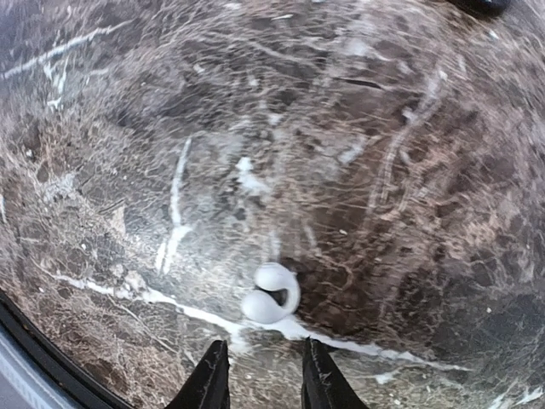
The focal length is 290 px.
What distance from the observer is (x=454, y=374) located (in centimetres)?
10.8

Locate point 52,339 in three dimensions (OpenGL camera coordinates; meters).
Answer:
(-0.168, -0.106, -0.172)

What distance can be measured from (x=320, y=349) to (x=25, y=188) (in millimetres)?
229

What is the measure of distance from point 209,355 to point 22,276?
0.208 metres

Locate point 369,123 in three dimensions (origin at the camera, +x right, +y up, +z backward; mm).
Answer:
(45, 35, -117)

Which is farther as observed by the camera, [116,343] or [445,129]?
[116,343]

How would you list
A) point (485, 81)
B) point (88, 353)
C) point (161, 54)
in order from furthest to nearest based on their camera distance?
point (88, 353) → point (161, 54) → point (485, 81)

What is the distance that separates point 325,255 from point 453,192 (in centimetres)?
6.4

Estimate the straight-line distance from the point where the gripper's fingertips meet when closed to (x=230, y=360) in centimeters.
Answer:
5.3

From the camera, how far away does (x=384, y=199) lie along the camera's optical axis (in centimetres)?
11.7

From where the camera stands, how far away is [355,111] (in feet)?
0.389

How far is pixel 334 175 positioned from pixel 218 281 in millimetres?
73

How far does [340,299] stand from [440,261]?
0.048 meters

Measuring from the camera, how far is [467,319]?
107 millimetres

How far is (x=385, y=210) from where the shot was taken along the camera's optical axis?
117 millimetres

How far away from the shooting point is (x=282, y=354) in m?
0.129

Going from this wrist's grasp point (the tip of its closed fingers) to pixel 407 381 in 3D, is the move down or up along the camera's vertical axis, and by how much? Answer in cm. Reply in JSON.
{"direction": "down", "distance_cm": 3.5}

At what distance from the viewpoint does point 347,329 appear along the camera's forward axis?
121mm

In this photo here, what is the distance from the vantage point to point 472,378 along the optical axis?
0.345ft

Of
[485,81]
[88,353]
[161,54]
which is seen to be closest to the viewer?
[485,81]

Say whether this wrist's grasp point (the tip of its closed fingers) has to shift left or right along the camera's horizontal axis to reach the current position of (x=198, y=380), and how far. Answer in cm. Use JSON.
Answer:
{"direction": "left", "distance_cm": 1.8}

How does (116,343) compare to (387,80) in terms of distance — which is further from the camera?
(116,343)

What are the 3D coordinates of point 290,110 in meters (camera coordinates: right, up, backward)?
(0.012, 0.042, -0.125)

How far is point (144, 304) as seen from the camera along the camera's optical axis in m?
0.146

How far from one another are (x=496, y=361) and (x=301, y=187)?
0.450 feet

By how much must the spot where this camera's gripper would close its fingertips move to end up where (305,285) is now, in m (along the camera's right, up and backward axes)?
(0.018, 0.017, -0.032)
